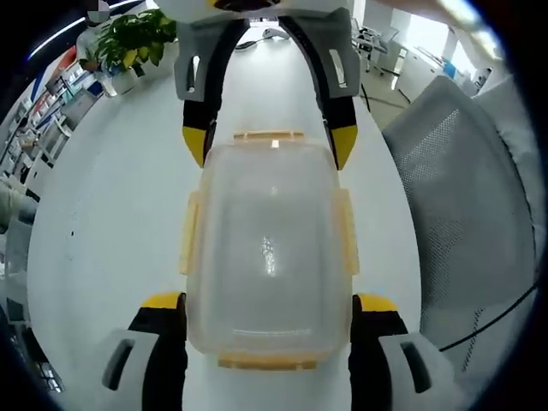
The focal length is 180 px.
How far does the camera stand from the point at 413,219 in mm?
214

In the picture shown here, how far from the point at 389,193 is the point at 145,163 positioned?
379 millimetres

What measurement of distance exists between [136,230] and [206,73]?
217 mm

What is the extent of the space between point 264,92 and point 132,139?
29.8cm

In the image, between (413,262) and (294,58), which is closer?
(413,262)

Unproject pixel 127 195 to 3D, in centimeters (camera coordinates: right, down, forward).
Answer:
(-23.5, -2.5, 22.1)

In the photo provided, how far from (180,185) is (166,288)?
13.4 cm

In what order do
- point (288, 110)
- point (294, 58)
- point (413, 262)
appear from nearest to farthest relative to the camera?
point (413, 262)
point (288, 110)
point (294, 58)

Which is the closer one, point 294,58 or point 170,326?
point 170,326

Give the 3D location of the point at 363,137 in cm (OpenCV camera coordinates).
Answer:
(14.6, -11.9, 24.9)

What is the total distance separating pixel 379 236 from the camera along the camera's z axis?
0.186 meters

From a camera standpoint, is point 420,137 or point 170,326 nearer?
point 170,326

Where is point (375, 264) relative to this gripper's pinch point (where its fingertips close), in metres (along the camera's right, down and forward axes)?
(0.118, 0.009, 0.050)

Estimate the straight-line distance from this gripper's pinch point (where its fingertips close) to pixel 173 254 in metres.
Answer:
0.129

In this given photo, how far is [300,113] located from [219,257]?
0.257m

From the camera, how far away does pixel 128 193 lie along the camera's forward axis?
22.3cm

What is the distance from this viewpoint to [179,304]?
7.9cm

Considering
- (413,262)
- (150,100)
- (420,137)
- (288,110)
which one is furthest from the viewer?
(150,100)

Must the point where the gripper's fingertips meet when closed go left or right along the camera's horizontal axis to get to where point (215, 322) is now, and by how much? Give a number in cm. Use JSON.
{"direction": "left", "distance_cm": 4.4}

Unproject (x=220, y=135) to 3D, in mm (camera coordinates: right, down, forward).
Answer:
(-81, -117, 255)

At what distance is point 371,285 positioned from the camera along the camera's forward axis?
165mm

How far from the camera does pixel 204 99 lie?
99mm

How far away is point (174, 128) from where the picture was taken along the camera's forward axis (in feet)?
0.902

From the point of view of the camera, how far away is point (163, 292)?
0.547 ft

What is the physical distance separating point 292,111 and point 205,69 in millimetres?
217

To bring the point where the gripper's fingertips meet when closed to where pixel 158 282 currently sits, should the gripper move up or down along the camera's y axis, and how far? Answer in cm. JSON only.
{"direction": "down", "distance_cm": 3.4}

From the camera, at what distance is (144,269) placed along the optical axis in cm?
17.7
